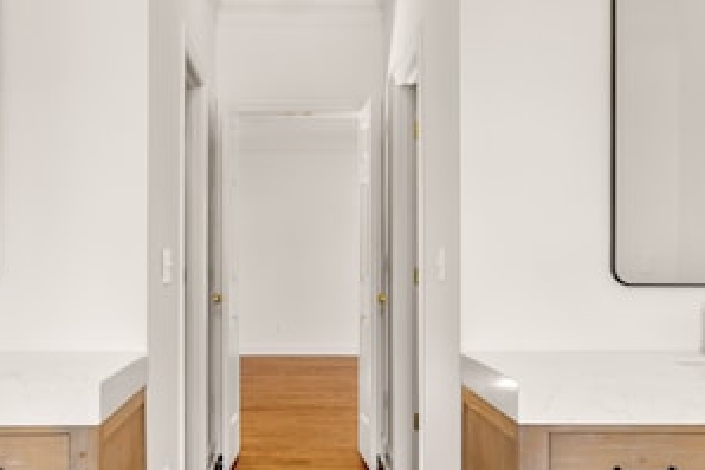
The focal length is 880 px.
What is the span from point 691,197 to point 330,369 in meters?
6.67

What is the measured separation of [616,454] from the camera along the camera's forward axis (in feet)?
6.66

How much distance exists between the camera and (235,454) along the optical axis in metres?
4.91

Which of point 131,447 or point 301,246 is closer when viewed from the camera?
point 131,447

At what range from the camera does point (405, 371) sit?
4.37 m

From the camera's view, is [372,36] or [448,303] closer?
[448,303]

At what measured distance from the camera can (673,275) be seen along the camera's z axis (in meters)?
2.73

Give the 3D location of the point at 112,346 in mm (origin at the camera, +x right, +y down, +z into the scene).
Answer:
(-735, 341, 2649)

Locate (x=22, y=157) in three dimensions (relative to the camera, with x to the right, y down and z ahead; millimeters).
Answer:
(-1009, -237, 2660)

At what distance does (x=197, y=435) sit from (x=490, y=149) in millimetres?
2305

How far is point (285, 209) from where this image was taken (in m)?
10.4

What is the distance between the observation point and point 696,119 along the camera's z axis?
9.07 ft

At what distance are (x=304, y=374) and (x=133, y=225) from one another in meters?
6.21

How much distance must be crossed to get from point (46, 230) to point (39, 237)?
31mm

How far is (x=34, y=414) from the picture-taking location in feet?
6.40

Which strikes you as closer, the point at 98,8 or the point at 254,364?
the point at 98,8

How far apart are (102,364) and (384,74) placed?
3.04 m

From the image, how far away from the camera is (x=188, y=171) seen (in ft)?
13.8

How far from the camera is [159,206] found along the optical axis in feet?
9.62

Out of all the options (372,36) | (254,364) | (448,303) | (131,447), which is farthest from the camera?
(254,364)

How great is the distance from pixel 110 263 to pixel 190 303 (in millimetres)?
1551

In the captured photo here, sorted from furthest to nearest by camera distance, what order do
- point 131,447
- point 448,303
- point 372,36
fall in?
point 372,36
point 448,303
point 131,447

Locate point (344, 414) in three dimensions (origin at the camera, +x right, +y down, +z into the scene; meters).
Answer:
(-0.07, 1.36, 6.58)
